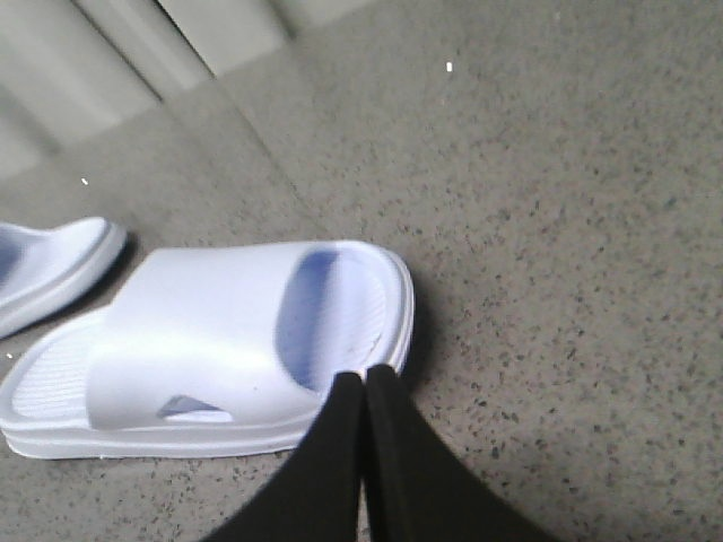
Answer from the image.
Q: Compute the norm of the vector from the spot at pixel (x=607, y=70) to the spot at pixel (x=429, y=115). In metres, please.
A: 0.101 metres.
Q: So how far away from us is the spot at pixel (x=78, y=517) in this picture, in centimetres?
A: 25.3 centimetres.
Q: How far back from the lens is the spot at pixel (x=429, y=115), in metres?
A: 0.342 metres.
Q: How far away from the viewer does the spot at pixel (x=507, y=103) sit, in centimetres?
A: 31.2 centimetres.
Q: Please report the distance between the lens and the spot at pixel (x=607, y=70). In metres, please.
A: 0.290 metres.
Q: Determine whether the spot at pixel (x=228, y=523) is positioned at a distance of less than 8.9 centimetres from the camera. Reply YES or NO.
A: YES.
